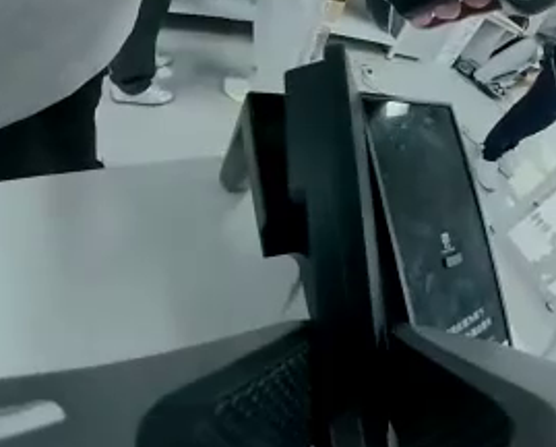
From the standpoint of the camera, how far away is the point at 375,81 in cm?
192.8

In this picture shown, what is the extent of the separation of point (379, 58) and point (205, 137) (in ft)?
5.60

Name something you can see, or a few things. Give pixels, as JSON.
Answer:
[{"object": "handset", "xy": [323, 174]}]

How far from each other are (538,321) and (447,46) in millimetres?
2557

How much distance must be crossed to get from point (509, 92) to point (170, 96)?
3378 millimetres

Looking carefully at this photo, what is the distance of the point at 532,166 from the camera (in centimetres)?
198.3

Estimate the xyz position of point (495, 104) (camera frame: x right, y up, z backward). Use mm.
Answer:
(2169, 1186, -2491)

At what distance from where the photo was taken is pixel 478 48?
2.59 metres

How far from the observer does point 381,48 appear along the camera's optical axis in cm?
228.9

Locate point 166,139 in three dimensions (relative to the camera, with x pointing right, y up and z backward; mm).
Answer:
(-444, 314, -1208)

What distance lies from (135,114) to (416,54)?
2354 millimetres

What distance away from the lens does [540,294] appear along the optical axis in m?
1.23

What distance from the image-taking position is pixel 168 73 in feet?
4.57

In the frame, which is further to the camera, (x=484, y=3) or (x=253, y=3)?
(x=253, y=3)

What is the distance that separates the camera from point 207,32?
1.65m

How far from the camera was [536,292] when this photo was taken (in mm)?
1236
